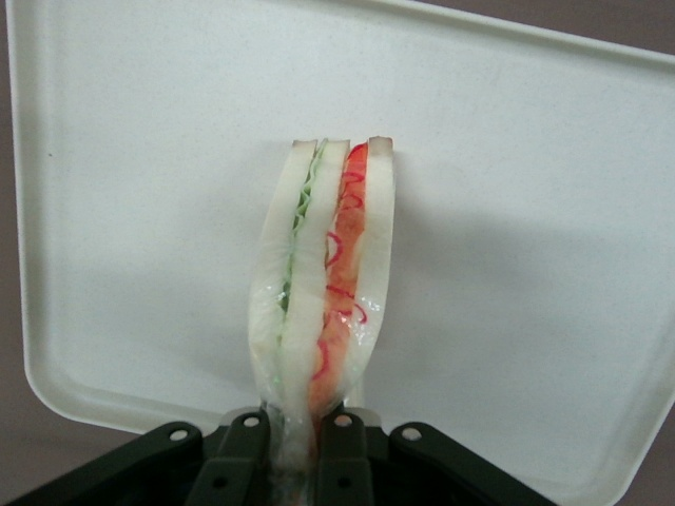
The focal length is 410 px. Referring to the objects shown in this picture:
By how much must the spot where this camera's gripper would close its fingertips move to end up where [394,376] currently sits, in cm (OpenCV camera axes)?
(4.5, 1.9, 8.3)

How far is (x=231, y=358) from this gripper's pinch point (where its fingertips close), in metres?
0.10

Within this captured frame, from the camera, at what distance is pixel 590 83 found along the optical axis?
7.62 inches

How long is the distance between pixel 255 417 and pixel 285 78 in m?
0.16

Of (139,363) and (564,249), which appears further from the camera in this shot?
(139,363)

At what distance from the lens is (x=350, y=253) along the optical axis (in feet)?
0.45

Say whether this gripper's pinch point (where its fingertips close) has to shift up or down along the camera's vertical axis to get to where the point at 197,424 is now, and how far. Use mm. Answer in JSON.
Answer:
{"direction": "down", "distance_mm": 56}

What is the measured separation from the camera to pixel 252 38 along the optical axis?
0.20m

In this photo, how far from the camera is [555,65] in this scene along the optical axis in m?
0.19

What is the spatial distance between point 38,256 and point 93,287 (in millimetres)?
35

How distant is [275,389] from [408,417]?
0.511 ft

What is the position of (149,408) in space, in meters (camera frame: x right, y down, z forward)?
(-0.125, 0.098, 0.266)

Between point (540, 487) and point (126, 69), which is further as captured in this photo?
point (540, 487)

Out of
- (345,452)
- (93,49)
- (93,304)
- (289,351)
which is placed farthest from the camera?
(93,304)

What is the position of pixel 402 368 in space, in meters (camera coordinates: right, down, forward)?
(0.037, 0.066, 0.245)

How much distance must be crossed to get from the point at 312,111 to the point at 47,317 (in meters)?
0.20

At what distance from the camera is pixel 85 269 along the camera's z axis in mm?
239

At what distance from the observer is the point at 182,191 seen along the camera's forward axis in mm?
222

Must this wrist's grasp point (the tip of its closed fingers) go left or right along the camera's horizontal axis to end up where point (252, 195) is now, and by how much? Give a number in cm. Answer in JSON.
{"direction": "left", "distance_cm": 3.5}

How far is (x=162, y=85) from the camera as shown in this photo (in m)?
0.21

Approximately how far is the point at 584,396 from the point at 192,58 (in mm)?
287

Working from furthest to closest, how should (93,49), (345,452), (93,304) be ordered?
1. (93,304)
2. (93,49)
3. (345,452)

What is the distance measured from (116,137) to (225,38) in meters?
0.08

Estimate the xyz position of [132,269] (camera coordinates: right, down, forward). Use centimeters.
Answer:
(-12.1, 0.6, 23.7)

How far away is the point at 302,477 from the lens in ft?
0.38

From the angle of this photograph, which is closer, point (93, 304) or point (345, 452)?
point (345, 452)

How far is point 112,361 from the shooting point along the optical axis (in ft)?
0.84
